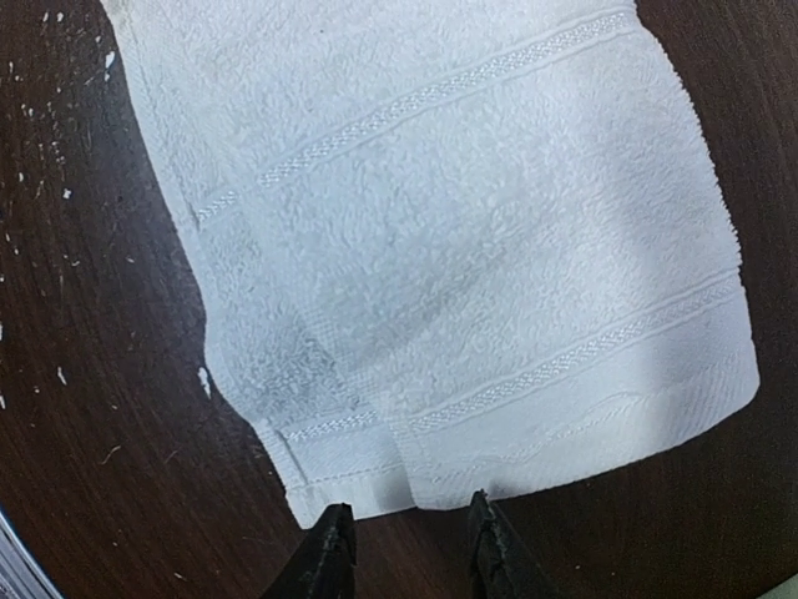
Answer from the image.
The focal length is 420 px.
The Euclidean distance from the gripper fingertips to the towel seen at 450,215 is 0.073 metres.
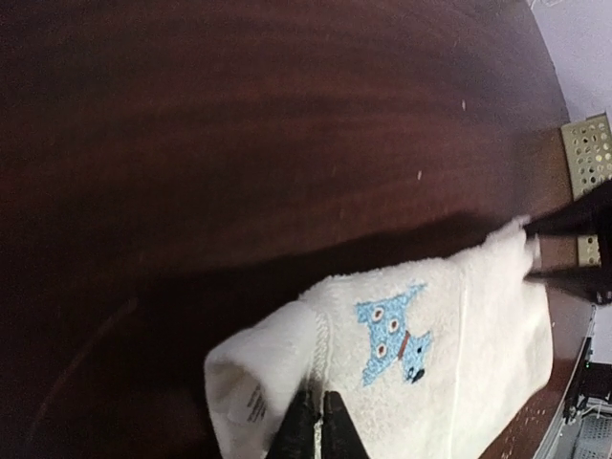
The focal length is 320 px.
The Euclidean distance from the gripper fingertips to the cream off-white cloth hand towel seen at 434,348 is 0.058 metres.
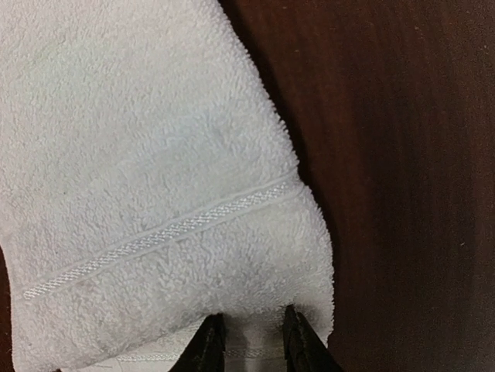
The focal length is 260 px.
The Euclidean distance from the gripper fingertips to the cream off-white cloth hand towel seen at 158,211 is 0.057 metres.
